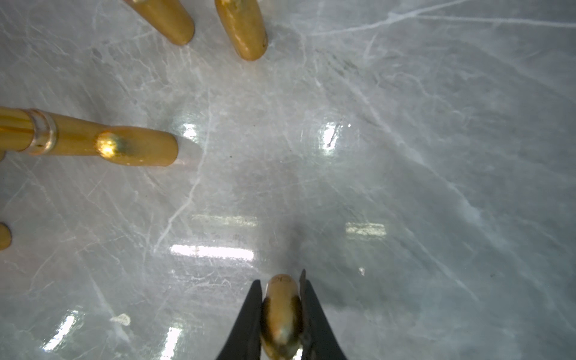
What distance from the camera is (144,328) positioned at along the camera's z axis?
0.428 ft

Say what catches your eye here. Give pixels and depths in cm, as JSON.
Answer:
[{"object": "cap", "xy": [282, 311], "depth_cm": 7.7}]

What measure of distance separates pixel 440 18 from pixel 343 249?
0.13m

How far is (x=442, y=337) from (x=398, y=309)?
2.8 centimetres

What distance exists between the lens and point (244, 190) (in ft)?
0.39

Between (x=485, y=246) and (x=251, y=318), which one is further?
(x=485, y=246)

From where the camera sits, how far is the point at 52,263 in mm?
134

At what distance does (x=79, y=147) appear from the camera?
10.4 centimetres

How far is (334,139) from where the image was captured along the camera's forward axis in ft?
0.37

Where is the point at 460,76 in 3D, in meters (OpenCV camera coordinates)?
(0.094, -0.049, 0.106)

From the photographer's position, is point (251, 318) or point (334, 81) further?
point (334, 81)

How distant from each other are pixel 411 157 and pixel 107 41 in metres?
0.19

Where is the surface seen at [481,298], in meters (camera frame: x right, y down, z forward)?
(0.109, 0.063, 0.110)

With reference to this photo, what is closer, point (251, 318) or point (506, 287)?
point (251, 318)

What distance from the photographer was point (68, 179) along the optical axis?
13.0 centimetres

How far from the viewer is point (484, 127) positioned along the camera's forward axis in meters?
0.11

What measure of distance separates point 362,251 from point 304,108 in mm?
83

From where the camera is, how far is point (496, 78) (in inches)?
4.10
